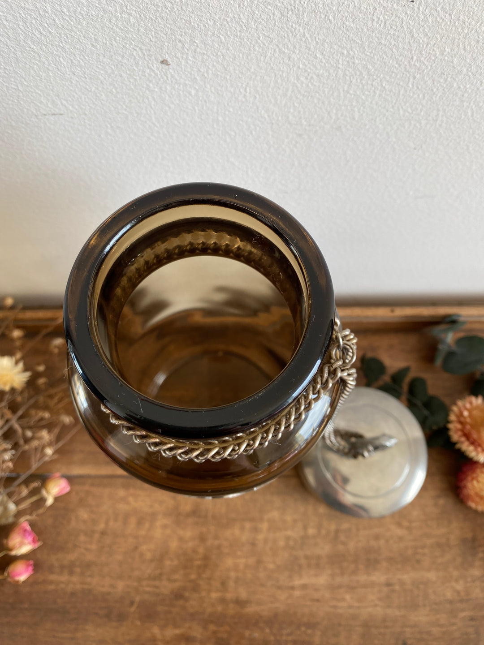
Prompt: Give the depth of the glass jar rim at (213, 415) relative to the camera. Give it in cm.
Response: 20.1 cm

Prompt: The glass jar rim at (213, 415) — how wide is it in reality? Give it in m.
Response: 0.099 m

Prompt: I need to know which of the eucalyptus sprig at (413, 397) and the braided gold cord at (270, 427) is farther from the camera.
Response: the eucalyptus sprig

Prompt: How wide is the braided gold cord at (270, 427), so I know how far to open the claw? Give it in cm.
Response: 0.7 cm

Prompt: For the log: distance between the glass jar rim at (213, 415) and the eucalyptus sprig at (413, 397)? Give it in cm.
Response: 18.7 cm

